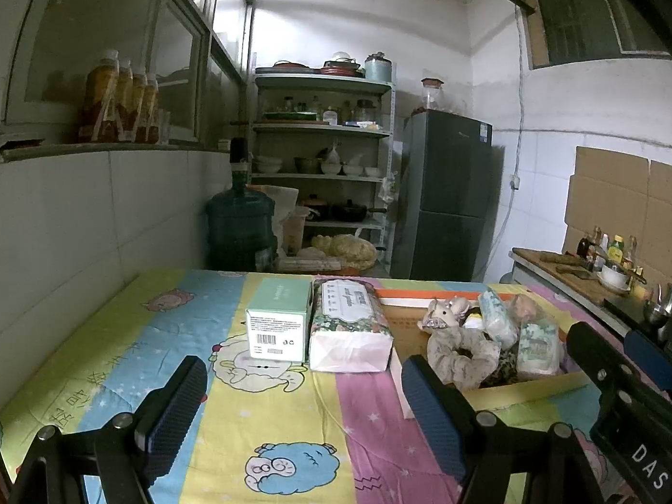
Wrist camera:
**Which side of the image would the fridge at (446, 198) move toward on its way to the shelf rack at (323, 159), the left or the right?**
left

**If the robot picked up the shelf rack at (323, 159), which way would it have to carry it in the image to reach the scrunchie, down or up?**
down

**is the green box at (278, 323) closer to the camera than the fridge at (446, 198) or farther? one word please**
closer

**is the green box at (278, 323) less than 9 cm across**
yep

